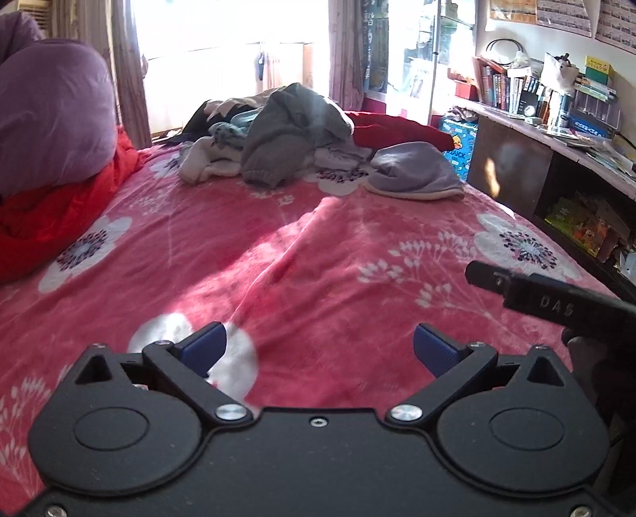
1. what depth is the pink floral blanket @ [302, 254] at
Give it in centimeters.
41.1
2. What depth does the camera see the surface at [169, 201] at? Give it in centimeters.
56.0
3. Give the pixel coordinates of a red garment.
[398, 131]
4. Work out how far the surface at [186, 286] is from the camera's viewpoint. Give it in centimeters.
36.3
